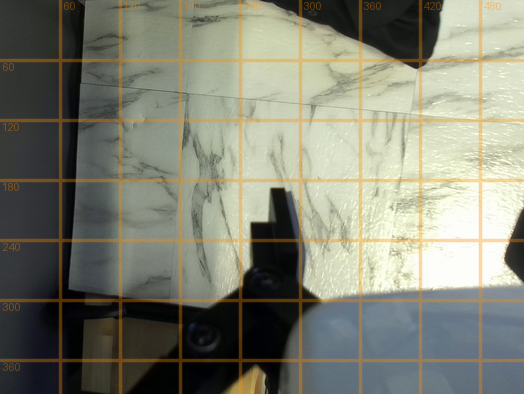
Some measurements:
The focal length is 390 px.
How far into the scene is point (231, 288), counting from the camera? 22.7in
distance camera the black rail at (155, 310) 22.7in
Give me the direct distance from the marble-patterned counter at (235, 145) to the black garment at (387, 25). 9.7in
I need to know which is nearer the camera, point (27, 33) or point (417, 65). point (27, 33)
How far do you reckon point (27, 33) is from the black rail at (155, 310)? 15.8in
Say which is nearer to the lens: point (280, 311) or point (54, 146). point (280, 311)
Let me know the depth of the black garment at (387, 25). 19.9in
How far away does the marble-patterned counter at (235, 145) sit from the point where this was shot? 22.0in
